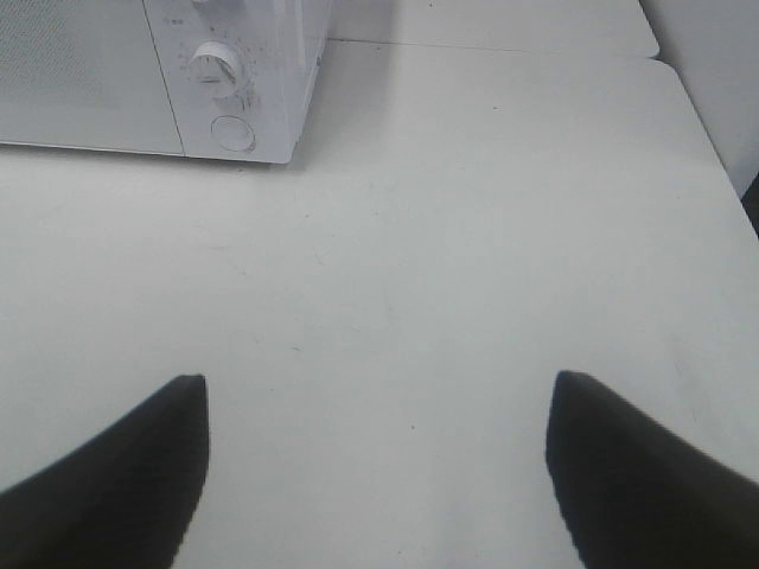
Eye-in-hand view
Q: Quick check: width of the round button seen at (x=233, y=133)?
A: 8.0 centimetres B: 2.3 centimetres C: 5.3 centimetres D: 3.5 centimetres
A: D
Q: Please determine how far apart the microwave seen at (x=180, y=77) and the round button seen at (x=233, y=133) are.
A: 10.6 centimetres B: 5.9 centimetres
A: B
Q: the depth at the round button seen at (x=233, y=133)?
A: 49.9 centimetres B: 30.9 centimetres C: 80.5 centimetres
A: A
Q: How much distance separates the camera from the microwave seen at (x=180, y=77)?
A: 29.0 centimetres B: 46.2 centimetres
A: B
